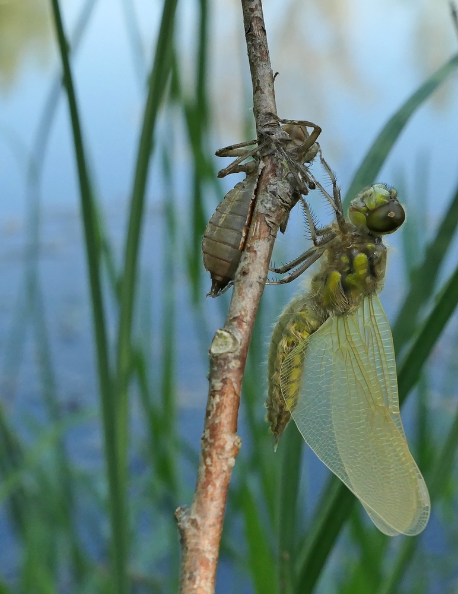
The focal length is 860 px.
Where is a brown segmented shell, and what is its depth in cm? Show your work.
Pixel: (241, 215)
Edges: (209, 294), (298, 126)
Span in pixels = √((298 − 209)² + (294 − 126)²) = 190 px
True span ≈ 2.2 cm
Distance = focal length × true span / span in pixels = 860 × 2.2 / 190 = 10.0 cm
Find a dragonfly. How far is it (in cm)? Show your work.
Pixel: (349, 364)
Edges: (322, 159), (381, 530)
Span in pixels = √((381 − 322)² + (530 − 159)²) = 376 px
True span ≈ 5.1 cm
Distance = focal length × true span / span in pixels = 860 × 5.1 / 376 = 11.7 cm
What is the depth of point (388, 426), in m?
0.116
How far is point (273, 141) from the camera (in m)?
0.094
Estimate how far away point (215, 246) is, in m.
0.097
